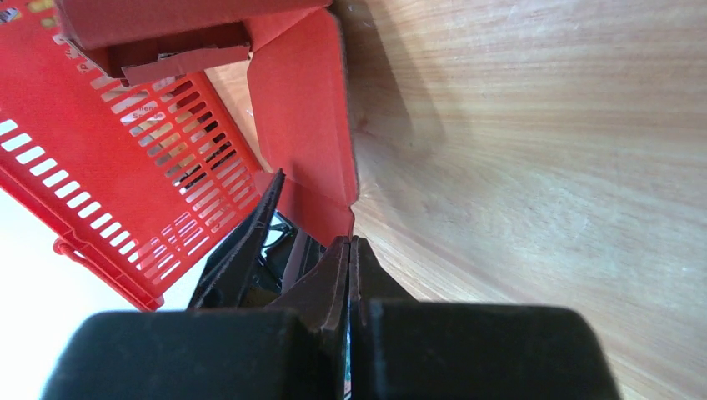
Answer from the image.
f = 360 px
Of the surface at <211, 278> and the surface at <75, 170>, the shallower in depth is the surface at <211, 278>.
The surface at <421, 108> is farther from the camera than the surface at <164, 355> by 0.102 m.
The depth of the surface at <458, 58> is 0.104 m.
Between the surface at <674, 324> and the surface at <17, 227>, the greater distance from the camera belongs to the surface at <17, 227>.
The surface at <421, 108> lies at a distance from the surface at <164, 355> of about 0.121 m.
